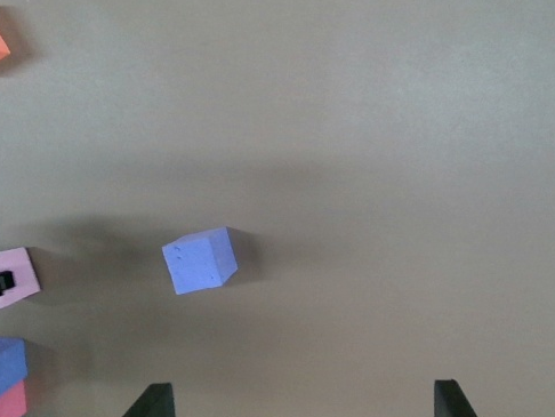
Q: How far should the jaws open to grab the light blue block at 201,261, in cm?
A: Around 7.8 centimeters.
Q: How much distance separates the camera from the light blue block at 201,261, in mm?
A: Around 512 millimeters.
